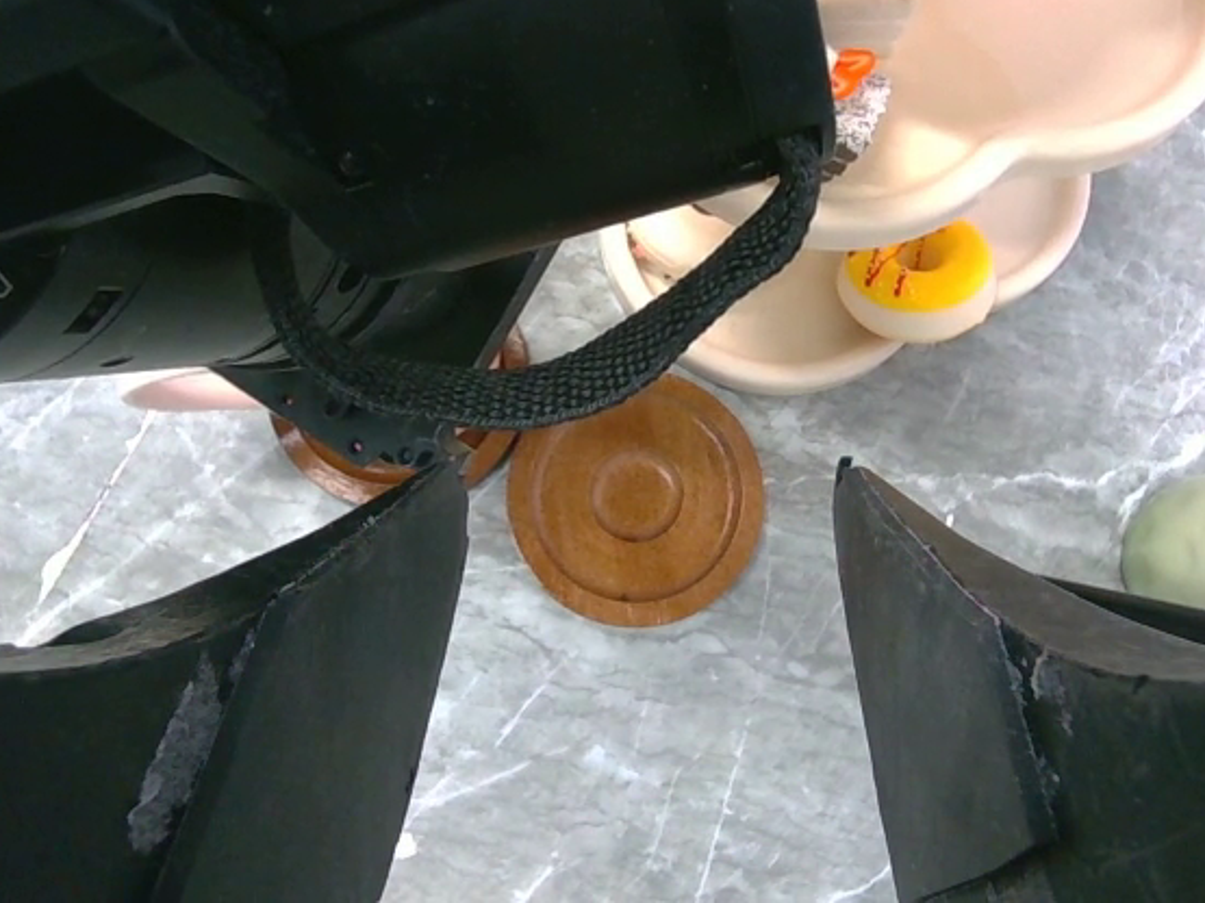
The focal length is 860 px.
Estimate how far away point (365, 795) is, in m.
0.103
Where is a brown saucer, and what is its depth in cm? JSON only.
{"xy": [635, 502], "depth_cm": 36.6}
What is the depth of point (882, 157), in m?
0.269
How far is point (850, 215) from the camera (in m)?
0.262
